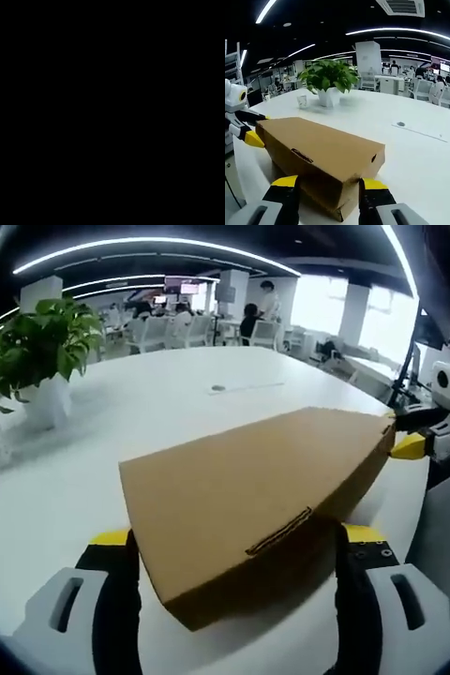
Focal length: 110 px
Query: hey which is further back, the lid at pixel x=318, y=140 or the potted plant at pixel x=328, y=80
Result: the potted plant
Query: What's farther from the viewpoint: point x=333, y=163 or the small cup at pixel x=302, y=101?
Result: the small cup at pixel x=302, y=101
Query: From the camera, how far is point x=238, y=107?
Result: 8.0 inches
